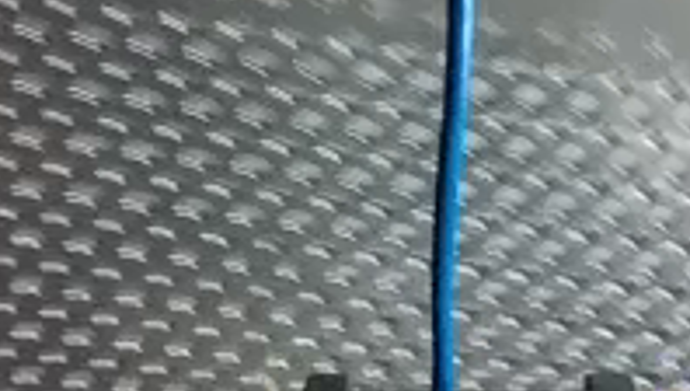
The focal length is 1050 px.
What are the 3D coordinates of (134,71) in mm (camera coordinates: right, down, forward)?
(-76, -44, 399)

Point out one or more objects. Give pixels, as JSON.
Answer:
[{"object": "cable", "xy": [458, 113]}]

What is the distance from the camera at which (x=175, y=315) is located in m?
0.426

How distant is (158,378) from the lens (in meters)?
0.436

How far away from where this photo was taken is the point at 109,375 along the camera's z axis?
437mm

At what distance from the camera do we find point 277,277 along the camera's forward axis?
1.372 ft

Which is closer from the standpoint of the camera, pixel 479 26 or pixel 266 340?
pixel 479 26

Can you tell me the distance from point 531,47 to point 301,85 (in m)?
0.085

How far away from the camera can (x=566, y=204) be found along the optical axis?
0.400m

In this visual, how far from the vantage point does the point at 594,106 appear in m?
0.387

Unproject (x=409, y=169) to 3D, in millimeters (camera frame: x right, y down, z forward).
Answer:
(24, -10, 401)

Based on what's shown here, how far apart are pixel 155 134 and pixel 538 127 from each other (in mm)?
143

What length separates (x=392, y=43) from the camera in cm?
38.7

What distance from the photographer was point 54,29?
0.396m

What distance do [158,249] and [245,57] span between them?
0.274 ft

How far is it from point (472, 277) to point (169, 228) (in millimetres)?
119

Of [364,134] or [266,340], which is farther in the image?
[266,340]
